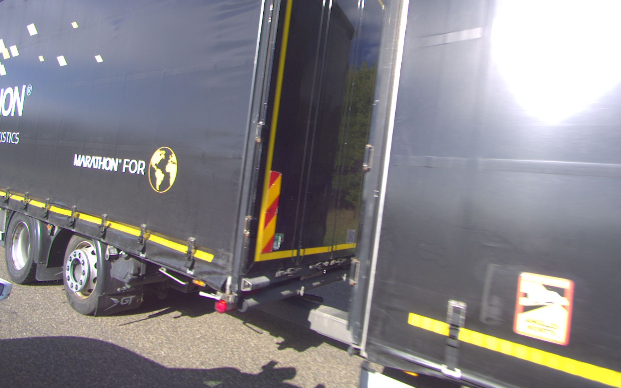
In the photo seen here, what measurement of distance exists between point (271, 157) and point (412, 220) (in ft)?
3.30

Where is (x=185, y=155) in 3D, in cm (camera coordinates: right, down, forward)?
(-94, -34, 237)

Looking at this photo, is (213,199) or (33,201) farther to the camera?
(33,201)

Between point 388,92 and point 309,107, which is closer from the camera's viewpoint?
point 388,92

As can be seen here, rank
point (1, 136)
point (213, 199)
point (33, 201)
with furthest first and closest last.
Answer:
point (1, 136) → point (33, 201) → point (213, 199)

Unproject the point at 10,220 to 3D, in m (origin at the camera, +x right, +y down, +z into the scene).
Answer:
(-3.93, 0.23, 4.16)

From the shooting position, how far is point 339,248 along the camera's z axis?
3.29 m

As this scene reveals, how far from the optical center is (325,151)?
8.26 feet

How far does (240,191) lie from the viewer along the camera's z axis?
2110mm

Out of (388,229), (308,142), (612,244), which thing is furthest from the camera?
(308,142)

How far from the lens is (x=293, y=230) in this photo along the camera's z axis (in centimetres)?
229

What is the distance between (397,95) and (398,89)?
0.10 m

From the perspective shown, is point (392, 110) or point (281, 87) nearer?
point (392, 110)

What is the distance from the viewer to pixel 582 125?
1.23 metres

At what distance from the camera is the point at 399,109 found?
1.65 m

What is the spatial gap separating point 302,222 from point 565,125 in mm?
1593

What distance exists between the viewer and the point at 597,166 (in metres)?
1.20

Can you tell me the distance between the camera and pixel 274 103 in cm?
220

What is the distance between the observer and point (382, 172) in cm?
165

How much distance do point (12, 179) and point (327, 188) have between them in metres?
4.39

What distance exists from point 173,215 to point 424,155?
6.04 ft

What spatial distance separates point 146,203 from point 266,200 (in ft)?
4.02

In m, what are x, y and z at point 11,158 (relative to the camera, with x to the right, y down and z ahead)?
(-4.04, -0.58, 4.29)
